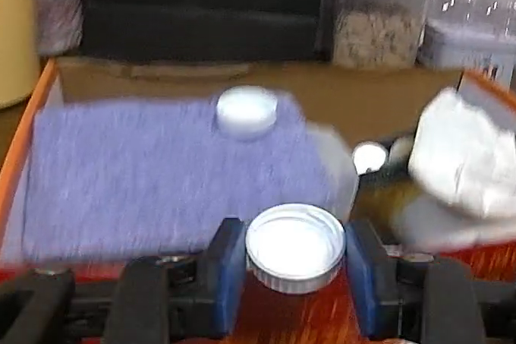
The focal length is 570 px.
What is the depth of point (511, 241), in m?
0.225
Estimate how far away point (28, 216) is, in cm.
22.9
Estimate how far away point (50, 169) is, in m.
0.250
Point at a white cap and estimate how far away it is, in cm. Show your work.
Pixel: (294, 249)
Opposite edges: (295, 203), (295, 295)
Size in the image = 295 - 203 = 92 px
Real size: about 2.4 cm
Depth = focal length * real size / size in the image = 570 * 2.4 / 92 = 14.9 cm
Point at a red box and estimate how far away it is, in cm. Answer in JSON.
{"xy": [14, 159], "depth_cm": 23.8}
